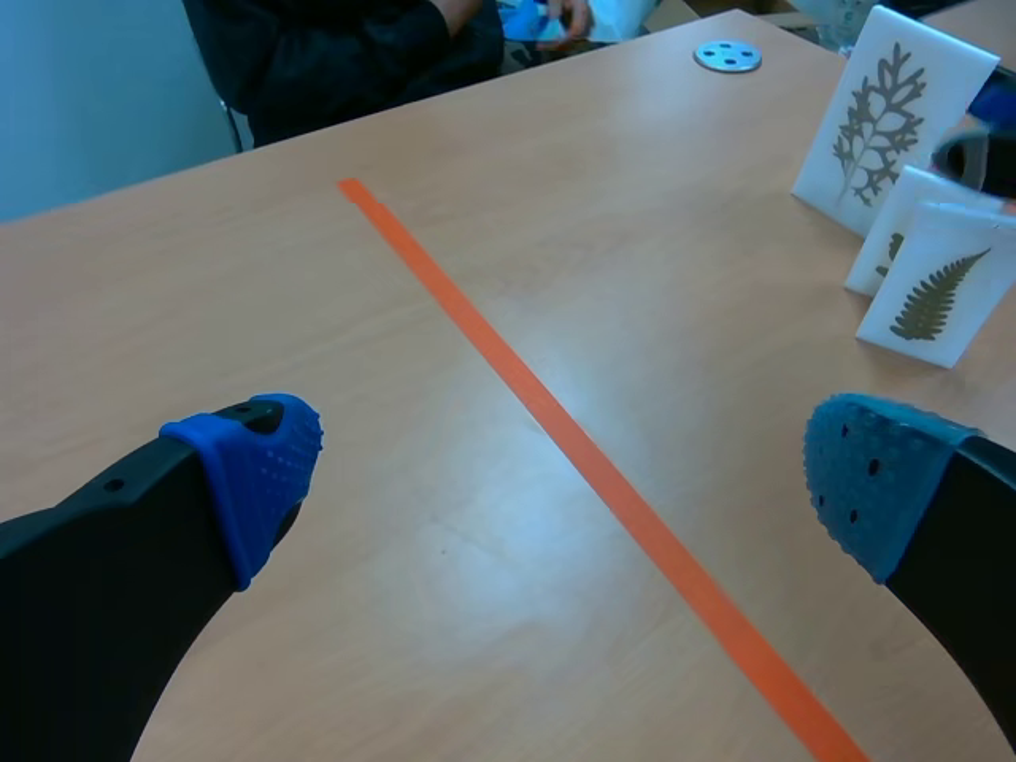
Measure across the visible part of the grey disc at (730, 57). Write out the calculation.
Physical size: about 7.1 cm
Edge pixels: (694, 57), (761, 57)
Size in the image = 761 - 694 = 67 px
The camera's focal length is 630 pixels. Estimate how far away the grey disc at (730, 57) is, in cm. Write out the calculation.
Depth = focal length * physical size / size in the image = 630 * 7.1 / 67 = 66.8 cm
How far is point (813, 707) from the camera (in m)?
0.29
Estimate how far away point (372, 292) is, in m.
0.45
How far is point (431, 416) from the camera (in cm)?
38.4
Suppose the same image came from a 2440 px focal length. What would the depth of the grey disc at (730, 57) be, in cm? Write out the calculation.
Depth = focal length * physical size / size in the image = 2440 * 7.1 / 67 = 258.6 cm
